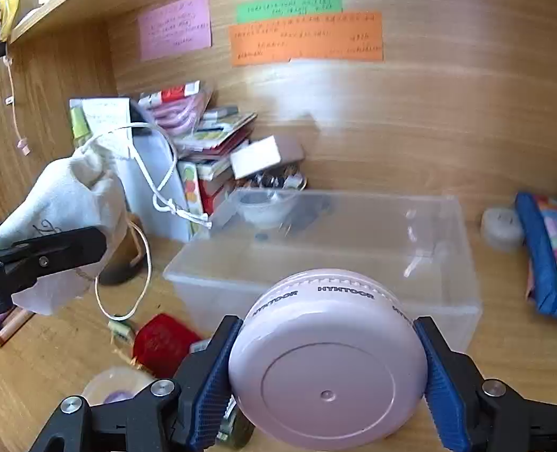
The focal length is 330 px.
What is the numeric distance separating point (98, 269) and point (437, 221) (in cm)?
31.9

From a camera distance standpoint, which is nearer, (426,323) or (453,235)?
(426,323)

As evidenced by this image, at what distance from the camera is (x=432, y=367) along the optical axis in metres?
0.082

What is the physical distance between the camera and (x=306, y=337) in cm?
8.4

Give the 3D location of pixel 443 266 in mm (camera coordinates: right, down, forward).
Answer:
(176, 43, 319)

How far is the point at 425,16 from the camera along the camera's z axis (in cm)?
29.3

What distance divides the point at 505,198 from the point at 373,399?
39.3 centimetres

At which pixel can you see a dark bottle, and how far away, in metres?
(235, 426), 0.188 metres

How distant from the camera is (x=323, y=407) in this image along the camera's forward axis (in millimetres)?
88

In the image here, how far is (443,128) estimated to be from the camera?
35.5 cm

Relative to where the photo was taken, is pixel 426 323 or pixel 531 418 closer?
pixel 531 418

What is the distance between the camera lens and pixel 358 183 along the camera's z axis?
443 millimetres

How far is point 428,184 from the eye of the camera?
1.310 ft

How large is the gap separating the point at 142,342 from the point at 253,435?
0.133 meters

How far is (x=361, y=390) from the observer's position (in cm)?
8.5

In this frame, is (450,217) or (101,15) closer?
(450,217)

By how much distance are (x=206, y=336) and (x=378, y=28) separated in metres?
0.387

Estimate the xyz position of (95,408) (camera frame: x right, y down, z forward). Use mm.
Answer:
(-54, 49, 72)

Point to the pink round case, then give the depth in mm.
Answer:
(328, 360), 84 mm

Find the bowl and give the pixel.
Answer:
(267, 203)
